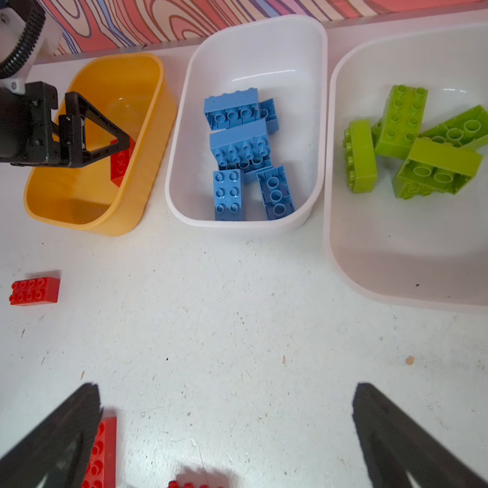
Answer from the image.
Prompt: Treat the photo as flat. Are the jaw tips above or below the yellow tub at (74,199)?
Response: Below.

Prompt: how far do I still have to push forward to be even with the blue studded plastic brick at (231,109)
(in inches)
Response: 11.4 inches.

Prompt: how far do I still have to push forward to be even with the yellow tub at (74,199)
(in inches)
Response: 13.7 inches.

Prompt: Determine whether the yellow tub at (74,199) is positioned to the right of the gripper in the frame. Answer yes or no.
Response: No.

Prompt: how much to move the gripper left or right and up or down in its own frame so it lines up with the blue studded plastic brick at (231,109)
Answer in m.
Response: 0.014 metres right, 0.074 metres up.

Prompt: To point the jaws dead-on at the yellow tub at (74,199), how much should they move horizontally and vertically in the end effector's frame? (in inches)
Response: 8.9 inches left, 1.9 inches down.

